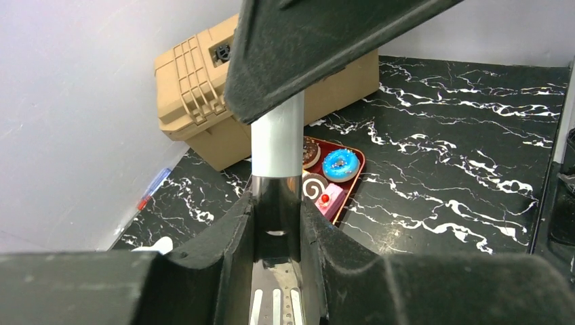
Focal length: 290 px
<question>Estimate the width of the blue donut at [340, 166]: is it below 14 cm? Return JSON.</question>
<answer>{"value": true}</answer>
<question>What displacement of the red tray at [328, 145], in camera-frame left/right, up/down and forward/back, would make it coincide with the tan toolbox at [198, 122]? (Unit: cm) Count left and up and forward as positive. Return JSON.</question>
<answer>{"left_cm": 24.2, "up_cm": 3.6, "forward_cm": -8.2}</answer>
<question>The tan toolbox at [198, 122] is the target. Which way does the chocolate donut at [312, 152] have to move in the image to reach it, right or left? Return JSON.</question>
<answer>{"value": "left"}</answer>
